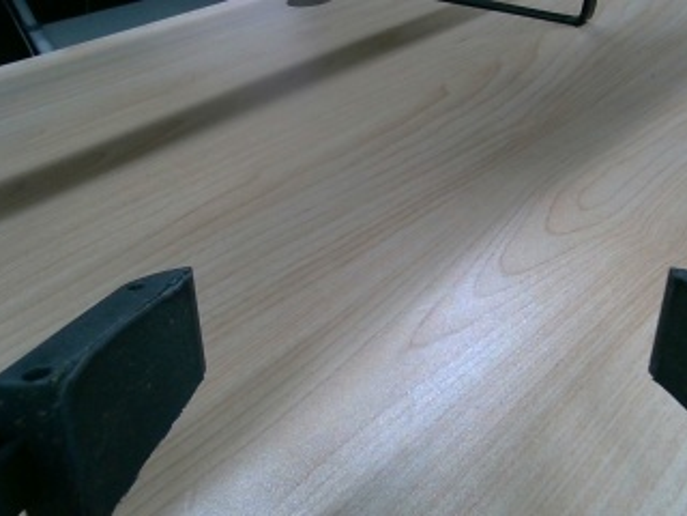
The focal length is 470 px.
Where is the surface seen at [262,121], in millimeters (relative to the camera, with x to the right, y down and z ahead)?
(-47, -81, 281)

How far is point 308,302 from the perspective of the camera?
0.553ft

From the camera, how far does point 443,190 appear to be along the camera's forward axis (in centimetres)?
20.7

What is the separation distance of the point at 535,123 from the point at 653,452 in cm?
17.7

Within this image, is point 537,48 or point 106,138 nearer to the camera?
point 106,138

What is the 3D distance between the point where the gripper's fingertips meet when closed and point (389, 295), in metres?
0.05

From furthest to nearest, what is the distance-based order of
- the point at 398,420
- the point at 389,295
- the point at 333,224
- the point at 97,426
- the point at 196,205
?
1. the point at 196,205
2. the point at 333,224
3. the point at 389,295
4. the point at 398,420
5. the point at 97,426

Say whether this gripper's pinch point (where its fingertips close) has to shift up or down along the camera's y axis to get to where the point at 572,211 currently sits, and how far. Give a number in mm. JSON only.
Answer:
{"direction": "up", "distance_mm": 27}

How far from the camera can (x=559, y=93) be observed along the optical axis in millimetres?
260

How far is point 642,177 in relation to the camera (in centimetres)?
19.4

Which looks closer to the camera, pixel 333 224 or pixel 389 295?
pixel 389 295

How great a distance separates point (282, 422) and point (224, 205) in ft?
0.39

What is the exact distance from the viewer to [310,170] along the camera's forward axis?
23.3cm

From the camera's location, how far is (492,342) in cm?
14.4

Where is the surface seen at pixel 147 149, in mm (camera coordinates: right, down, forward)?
(-111, -62, 273)

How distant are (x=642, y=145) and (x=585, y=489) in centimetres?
17.3

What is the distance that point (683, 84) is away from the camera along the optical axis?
0.819ft

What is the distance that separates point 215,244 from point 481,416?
128 mm

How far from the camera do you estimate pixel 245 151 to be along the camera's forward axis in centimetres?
25.6

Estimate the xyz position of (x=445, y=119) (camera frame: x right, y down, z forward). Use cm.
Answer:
(5.7, -7.7, 25.4)

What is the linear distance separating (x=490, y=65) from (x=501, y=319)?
8.43 inches

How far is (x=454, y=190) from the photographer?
0.21 meters

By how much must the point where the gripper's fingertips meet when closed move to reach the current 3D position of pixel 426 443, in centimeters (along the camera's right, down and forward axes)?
(0.4, 4.2, 1.1)

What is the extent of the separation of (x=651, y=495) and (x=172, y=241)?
189 millimetres

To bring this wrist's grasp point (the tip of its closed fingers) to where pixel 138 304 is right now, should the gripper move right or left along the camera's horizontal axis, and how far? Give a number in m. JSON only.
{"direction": "left", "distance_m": 0.052}

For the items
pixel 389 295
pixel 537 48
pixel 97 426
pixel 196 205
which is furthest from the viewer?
pixel 537 48
